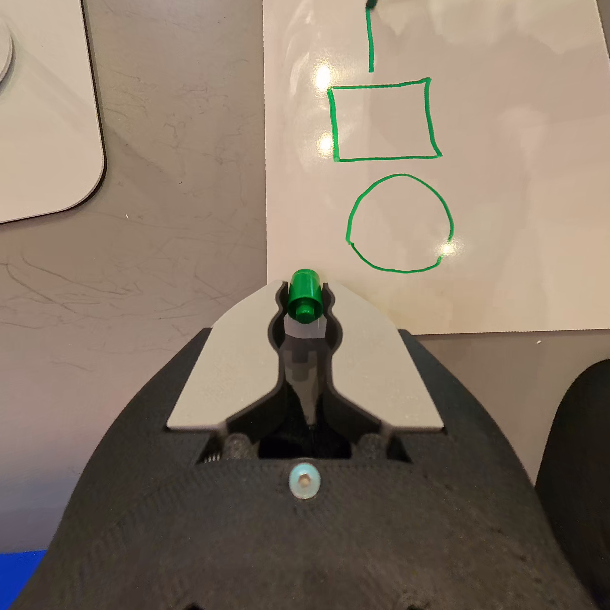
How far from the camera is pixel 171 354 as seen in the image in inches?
5.60

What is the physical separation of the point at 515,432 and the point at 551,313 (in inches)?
2.77

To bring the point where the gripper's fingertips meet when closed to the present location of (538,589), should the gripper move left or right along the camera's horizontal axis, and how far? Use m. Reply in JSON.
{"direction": "right", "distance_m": 0.033}

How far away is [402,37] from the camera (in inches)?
6.72

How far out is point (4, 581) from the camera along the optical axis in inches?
4.49

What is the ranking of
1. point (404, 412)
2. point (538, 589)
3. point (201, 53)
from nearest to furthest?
point (538, 589)
point (404, 412)
point (201, 53)

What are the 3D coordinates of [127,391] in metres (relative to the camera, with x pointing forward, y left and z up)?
(0.139, 0.096, -0.047)

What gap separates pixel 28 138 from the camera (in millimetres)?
155

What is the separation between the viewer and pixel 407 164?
0.521 ft

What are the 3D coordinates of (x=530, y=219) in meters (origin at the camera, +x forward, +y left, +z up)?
(0.155, -0.136, 0.052)

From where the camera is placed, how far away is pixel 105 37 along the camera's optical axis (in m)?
0.168

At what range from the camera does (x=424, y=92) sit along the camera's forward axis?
0.165 m

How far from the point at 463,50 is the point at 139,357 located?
28.1 centimetres

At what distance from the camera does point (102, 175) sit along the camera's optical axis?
156 millimetres

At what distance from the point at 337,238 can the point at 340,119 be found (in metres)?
0.078

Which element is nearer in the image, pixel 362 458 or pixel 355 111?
pixel 362 458

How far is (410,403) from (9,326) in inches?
8.15

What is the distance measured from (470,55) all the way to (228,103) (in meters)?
0.162

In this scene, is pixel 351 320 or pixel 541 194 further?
pixel 541 194

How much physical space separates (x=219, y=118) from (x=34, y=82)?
0.381ft

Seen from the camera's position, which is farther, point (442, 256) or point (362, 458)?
point (442, 256)

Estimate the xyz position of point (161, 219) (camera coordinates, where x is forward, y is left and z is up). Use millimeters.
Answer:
(153, 86, 51)

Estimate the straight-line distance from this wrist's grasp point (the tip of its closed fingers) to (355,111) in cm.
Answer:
11.9

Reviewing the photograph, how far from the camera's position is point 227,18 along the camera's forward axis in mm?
172

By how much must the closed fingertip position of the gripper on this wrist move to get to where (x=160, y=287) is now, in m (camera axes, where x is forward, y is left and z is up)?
(0.004, 0.084, 0.000)

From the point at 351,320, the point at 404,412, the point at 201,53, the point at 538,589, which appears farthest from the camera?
the point at 201,53

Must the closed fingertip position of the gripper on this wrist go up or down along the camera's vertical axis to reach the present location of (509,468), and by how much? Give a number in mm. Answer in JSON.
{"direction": "down", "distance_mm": 45}
